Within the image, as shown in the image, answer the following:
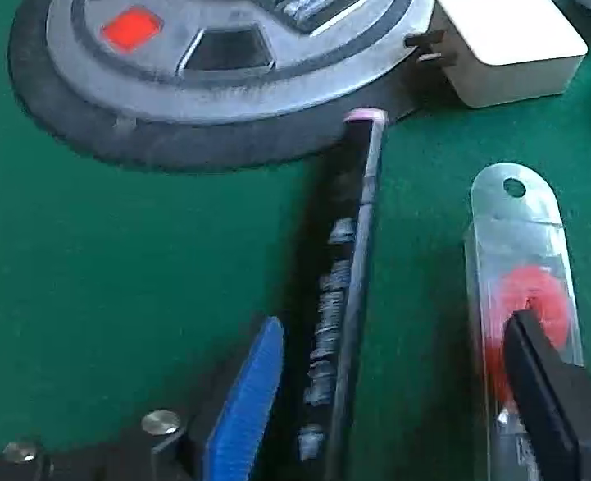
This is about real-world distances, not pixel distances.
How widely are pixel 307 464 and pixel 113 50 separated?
6.42 inches

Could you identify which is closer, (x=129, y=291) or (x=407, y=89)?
(x=129, y=291)

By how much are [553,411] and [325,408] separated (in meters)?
0.053

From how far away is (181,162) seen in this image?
0.517 ft

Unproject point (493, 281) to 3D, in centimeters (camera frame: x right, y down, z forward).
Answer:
(5.0, 1.1, 12.2)

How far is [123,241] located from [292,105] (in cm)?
7.1

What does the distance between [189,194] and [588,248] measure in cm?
12.6

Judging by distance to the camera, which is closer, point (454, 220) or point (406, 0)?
point (454, 220)

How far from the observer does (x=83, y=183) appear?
0.157 m

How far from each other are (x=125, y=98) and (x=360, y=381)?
124 millimetres

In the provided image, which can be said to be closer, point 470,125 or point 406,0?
point 470,125

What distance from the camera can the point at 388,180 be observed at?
0.153m

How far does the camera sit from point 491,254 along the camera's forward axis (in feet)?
0.412

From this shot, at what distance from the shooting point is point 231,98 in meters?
0.168

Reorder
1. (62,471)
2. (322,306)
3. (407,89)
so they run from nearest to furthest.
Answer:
(62,471) < (322,306) < (407,89)

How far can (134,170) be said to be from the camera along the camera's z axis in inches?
6.22

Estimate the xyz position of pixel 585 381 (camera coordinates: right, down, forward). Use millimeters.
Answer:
(53, 28, 81)

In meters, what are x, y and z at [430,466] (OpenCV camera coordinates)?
(0.032, 0.058, 0.115)

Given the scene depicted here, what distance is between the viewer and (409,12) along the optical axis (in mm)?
189

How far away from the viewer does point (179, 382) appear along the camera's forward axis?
128mm

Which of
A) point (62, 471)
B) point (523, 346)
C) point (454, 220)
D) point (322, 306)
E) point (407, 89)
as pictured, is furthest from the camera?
point (407, 89)

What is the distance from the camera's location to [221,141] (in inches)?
6.33

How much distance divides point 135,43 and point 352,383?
0.150m
